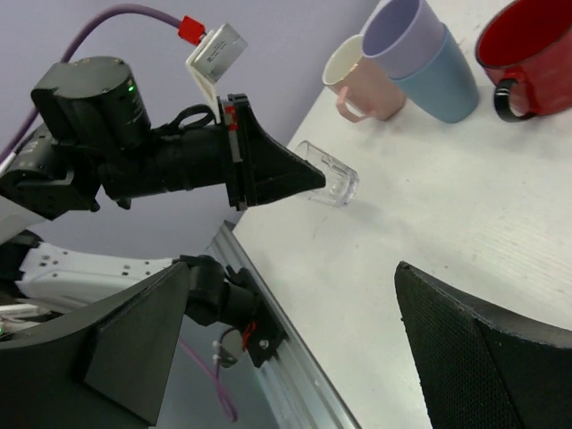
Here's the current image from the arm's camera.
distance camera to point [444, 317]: 97 mm
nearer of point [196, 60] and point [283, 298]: point [196, 60]
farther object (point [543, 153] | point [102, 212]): point [102, 212]
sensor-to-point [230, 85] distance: 713 mm
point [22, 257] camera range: 423 mm
